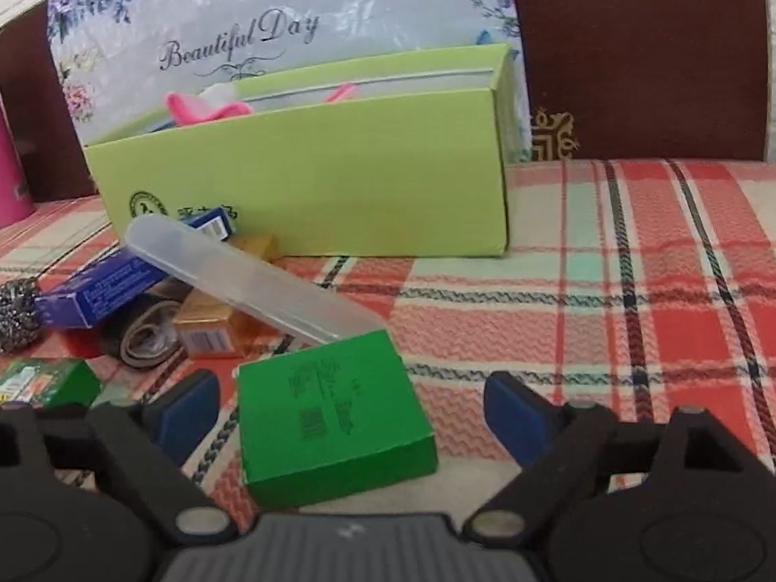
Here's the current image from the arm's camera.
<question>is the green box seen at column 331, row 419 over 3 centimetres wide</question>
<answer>Yes.</answer>
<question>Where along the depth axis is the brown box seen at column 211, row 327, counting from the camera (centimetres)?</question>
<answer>Somewhere near 21.9 centimetres.</answer>
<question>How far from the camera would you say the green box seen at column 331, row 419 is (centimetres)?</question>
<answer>It's 14.4 centimetres away.</answer>
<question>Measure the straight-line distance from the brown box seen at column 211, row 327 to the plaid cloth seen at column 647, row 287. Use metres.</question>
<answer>Around 0.204 metres.</answer>
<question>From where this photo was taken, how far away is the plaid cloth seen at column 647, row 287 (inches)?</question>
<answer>The camera is 8.2 inches from the plaid cloth seen at column 647, row 287.</answer>
